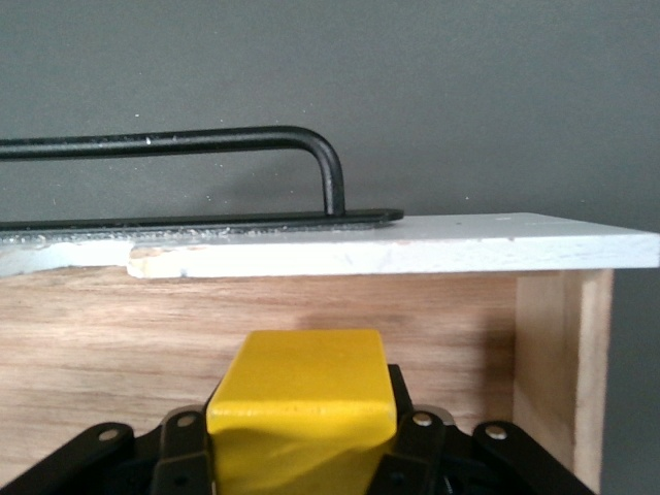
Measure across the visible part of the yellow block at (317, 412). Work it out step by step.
Physical span: about 4.8 cm
Edges: (206, 412), (395, 412)
Span in the image = 395 - 206 = 189 px
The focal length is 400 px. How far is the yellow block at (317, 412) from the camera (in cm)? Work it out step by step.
Depth = focal length * physical span / span in the image = 400 * 4.8 / 189 = 10.2 cm
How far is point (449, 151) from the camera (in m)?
0.277
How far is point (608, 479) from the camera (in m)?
0.314
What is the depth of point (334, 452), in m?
0.100
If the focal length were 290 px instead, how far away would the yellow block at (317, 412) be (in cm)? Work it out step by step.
Depth = focal length * physical span / span in the image = 290 * 4.8 / 189 = 7.4 cm
